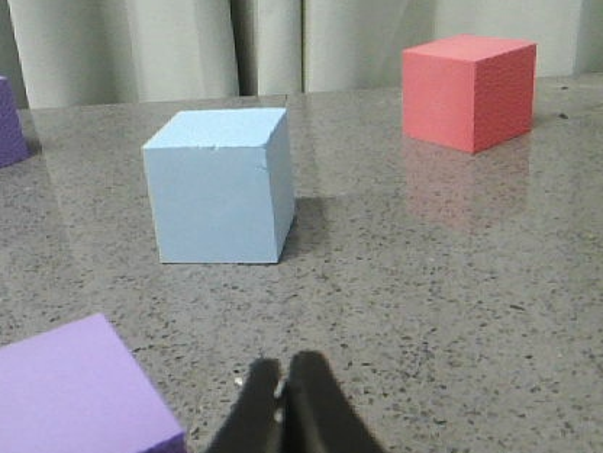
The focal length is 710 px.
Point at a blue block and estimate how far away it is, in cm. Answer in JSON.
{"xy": [219, 185], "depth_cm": 33.3}
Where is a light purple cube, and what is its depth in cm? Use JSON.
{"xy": [15, 442], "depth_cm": 15.5}
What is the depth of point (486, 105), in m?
0.448
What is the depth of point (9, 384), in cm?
17.4
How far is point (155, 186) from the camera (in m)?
0.339
